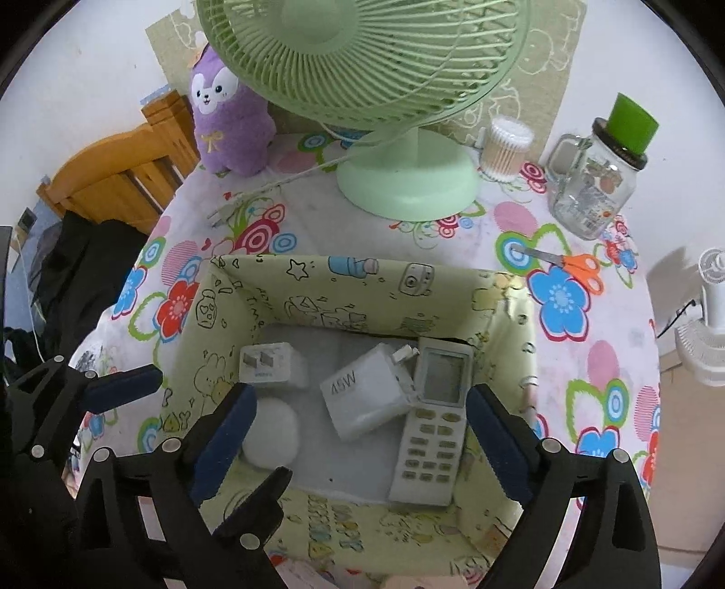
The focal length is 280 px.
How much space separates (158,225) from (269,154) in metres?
0.198

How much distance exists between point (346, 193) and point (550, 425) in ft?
1.028

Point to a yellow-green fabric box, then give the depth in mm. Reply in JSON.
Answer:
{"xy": [363, 290], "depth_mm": 158}

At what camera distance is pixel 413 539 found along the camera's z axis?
0.106m

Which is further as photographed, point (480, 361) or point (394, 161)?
point (394, 161)

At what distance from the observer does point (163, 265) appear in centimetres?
28.9

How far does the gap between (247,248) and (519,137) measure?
332mm

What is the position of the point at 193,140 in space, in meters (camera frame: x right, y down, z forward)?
(-0.287, -0.290, 0.349)

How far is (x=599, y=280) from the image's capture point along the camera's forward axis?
0.760 ft

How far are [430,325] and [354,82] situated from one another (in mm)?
163

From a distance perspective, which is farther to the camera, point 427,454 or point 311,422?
point 311,422

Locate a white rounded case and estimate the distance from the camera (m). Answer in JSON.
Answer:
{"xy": [272, 433], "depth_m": 0.180}

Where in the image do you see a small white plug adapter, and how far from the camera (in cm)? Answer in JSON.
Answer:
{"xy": [272, 365], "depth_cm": 17.3}

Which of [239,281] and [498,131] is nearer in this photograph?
[239,281]

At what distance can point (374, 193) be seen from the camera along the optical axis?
28.0 centimetres

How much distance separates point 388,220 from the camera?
0.915 feet

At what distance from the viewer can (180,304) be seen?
0.262 meters

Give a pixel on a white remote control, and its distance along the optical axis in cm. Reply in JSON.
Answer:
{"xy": [431, 422], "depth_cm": 17.4}

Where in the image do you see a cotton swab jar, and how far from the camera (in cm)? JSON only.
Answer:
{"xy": [503, 147], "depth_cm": 25.2}

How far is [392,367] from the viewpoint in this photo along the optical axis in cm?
16.9

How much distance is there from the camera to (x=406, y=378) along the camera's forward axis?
17.6cm

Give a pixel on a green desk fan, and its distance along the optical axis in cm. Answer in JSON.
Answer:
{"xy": [408, 177], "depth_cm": 27.6}

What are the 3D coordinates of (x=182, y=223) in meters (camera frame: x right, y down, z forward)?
(-0.244, -0.120, 0.314)
